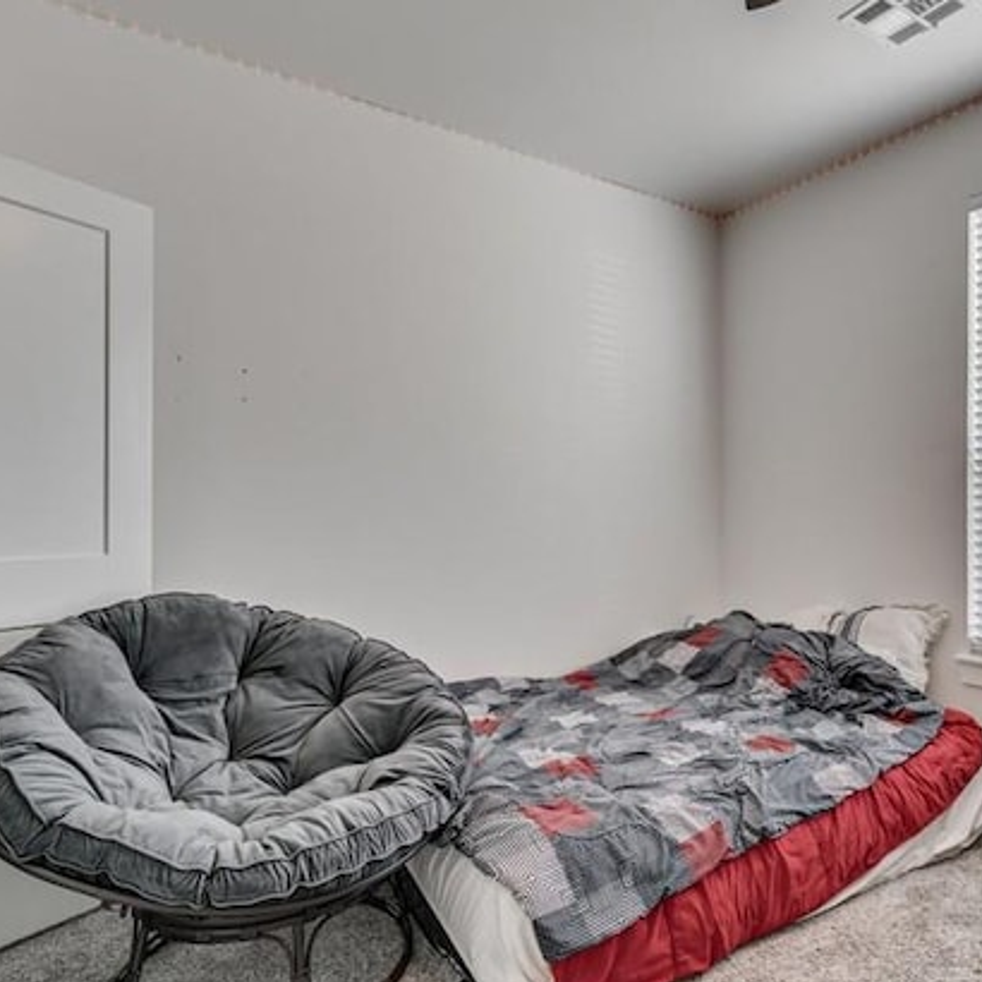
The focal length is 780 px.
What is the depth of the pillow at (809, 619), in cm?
314.1
